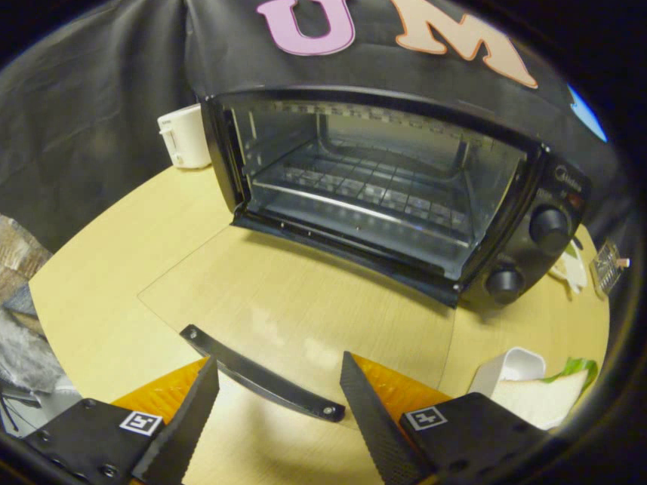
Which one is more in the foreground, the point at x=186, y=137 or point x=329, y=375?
point x=329, y=375
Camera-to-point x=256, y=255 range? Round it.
28 cm
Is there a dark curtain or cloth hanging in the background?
Yes, a dark one
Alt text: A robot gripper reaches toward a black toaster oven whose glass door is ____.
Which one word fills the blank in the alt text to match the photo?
Open
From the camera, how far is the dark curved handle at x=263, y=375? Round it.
16 cm
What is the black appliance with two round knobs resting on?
A light wood-coloured table
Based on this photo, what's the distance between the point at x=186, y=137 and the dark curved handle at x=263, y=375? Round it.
49 cm
